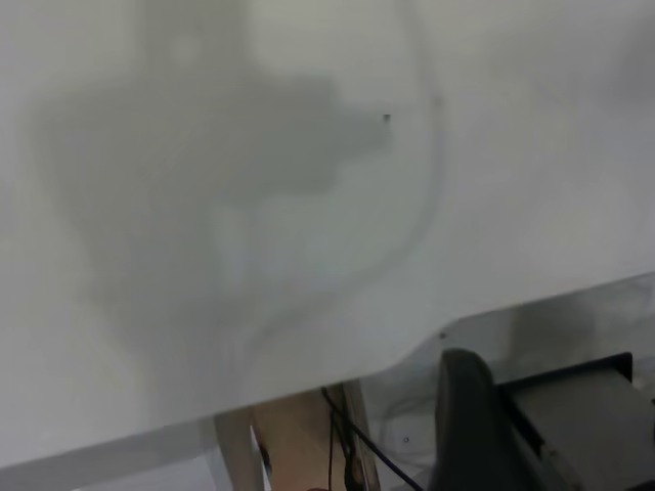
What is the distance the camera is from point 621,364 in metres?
0.625

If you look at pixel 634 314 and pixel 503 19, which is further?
pixel 634 314

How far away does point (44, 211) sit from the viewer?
0.322 metres

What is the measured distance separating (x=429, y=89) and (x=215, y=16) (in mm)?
114

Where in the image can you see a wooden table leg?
(302, 446)

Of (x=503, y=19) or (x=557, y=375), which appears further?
(x=557, y=375)

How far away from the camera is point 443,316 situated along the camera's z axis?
0.388m

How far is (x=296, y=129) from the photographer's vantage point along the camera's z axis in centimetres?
32.8

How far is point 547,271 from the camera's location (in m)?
0.388

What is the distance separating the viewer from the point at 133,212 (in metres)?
0.330

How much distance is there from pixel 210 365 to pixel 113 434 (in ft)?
0.238

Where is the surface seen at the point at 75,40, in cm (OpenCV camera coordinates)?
(-12.1, -9.9, 29.5)

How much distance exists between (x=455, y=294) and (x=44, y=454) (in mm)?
264

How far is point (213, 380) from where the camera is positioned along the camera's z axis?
0.377m

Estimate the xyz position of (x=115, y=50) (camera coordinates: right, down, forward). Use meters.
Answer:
(-0.104, -0.096, 0.299)

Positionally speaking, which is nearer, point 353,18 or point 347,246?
point 353,18

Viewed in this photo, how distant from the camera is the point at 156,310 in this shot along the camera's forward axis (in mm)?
353

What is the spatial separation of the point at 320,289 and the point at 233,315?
0.052 m
